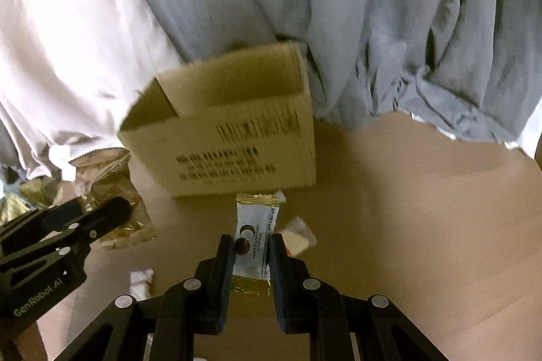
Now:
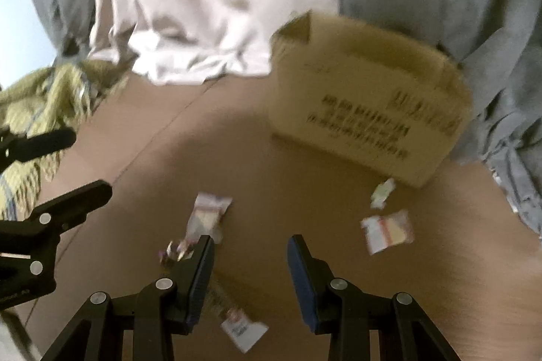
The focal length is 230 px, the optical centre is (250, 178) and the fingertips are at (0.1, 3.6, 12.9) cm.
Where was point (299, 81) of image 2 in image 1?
[155, 157]
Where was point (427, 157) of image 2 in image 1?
[293, 159]
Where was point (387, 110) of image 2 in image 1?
[225, 144]
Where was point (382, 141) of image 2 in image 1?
[245, 168]
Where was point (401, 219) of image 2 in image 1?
[298, 225]
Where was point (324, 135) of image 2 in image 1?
[202, 184]
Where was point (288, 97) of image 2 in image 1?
[158, 170]
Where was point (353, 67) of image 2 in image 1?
[176, 128]
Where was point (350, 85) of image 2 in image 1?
[185, 141]
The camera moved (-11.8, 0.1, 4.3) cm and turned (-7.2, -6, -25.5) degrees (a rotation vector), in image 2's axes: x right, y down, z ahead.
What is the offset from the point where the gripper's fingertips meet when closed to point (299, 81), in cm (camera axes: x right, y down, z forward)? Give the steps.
In image 1: (155, 157)
Lens distortion: too large to triangulate
Depth ≈ 23.3 cm
Right of the camera ≈ 5.4 cm
Down from the camera ≈ -10.6 cm
Offset = (right, down, depth) - fingertips = (5.4, -10.6, 23.3) - (0.1, 3.6, 12.9) = (5.3, -14.2, 10.4) cm
Between the fingers? no
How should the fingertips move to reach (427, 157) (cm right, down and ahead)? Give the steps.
In image 1: (293, 159)
Lens distortion: too large to triangulate
Depth ≈ 20.6 cm
Right of the camera ≈ 20.5 cm
Down from the camera ≈ -2.4 cm
Offset = (right, down, depth) - fingertips = (20.5, -2.4, 20.6) - (0.1, 3.6, 12.9) = (20.4, -6.0, 7.7) cm
Between the fingers? no
